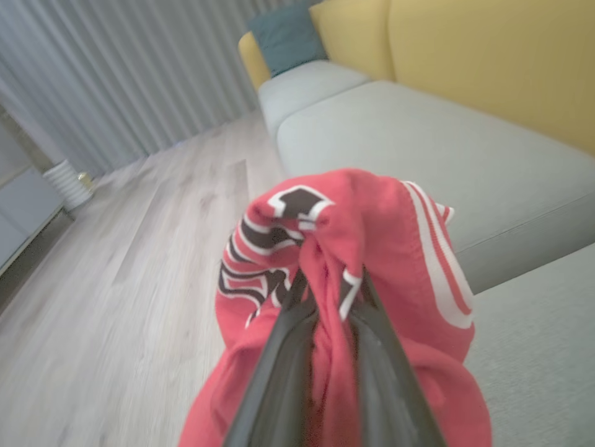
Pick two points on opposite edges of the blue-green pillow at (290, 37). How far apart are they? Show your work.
Actual size ~ 43.4 cm
Edges: (259, 48), (315, 29)
Apparent size = sqrt((315 - 259)**2 + (48 - 29)**2) = 59 px
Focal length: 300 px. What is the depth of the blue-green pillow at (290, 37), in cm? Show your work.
Distance from the camera = focal length * actual size / apparent size = 300 * 43.4 / 59 = 220.7 cm
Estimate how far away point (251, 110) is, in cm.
322.7
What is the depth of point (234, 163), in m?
2.150
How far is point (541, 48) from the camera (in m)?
0.611
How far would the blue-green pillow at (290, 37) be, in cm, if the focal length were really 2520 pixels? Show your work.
Distance from the camera = focal length * actual size / apparent size = 2520 * 43.4 / 59 = 1853.7 cm
